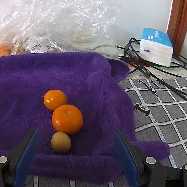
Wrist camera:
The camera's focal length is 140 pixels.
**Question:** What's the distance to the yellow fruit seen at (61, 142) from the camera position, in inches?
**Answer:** approximately 5.9 in

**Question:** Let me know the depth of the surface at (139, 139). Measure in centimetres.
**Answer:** approximately 18.1 cm

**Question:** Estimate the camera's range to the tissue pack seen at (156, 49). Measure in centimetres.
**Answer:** approximately 31.8 cm

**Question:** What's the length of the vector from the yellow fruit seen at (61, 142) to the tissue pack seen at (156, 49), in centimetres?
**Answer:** approximately 30.5 cm

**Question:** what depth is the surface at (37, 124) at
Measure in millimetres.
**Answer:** approximately 182 mm

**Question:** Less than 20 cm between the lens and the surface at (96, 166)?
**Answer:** yes

